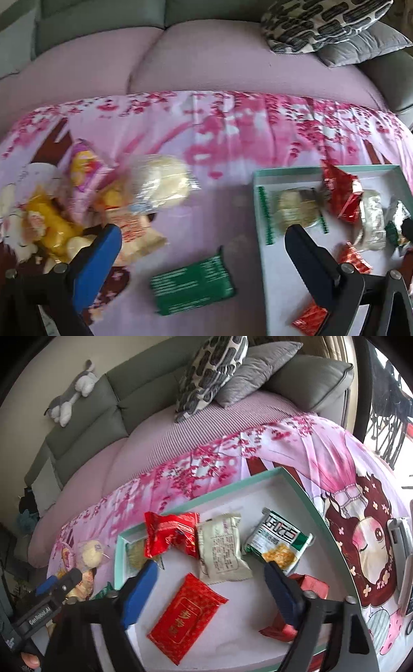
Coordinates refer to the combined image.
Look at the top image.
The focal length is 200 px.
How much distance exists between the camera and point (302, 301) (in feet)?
0.522

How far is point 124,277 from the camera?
17.7 cm

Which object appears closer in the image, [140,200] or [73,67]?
[140,200]

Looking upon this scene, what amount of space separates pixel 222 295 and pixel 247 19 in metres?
0.922

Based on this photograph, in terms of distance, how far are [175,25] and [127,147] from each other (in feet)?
2.313

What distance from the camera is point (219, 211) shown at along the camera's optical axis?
222 millimetres

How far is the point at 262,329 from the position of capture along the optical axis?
146 millimetres

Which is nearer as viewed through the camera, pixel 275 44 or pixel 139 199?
pixel 139 199

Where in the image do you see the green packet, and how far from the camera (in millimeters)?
(193, 285), 156 millimeters

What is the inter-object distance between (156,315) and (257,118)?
1.006 ft

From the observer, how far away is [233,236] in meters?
0.206

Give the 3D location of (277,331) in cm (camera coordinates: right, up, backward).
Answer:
(7.4, -16.4, -14.3)

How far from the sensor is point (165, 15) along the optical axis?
0.695 m

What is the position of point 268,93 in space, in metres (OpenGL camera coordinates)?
(0.126, 0.151, -0.368)

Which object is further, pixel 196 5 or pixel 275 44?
pixel 196 5

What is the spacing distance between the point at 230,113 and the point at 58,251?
1.025ft

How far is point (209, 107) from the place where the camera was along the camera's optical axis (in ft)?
1.067

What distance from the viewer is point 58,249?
0.159 metres
